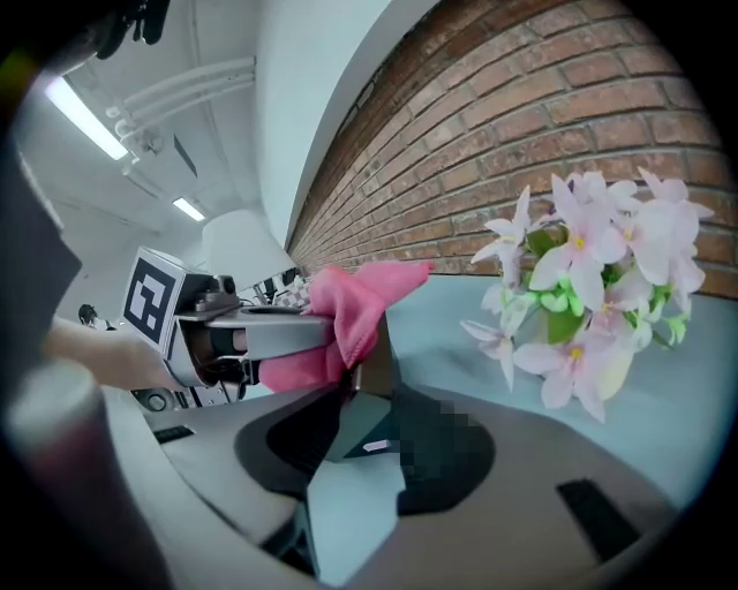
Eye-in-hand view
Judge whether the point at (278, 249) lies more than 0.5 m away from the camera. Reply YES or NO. NO
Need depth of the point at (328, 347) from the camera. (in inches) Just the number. 5.3
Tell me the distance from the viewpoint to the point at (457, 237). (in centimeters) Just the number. 43.7
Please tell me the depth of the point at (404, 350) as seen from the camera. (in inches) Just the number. 11.6
